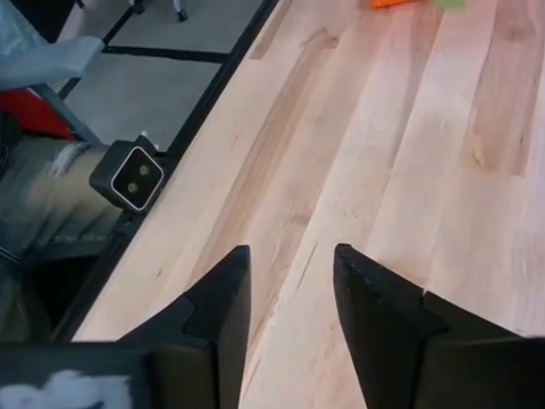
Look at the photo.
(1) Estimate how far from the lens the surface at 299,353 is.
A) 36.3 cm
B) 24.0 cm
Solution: B
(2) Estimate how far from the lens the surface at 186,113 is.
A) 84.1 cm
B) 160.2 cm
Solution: B
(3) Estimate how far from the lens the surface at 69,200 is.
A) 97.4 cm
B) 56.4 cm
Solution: B
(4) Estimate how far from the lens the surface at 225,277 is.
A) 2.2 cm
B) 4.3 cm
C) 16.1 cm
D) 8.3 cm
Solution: D
